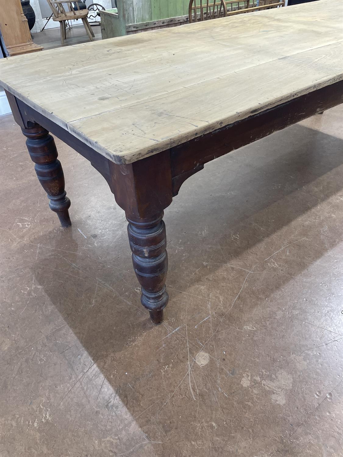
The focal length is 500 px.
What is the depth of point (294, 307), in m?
2.293
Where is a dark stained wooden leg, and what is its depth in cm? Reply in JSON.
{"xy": [147, 223], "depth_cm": 180.1}
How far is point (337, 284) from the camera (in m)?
2.405
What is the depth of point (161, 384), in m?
2.010
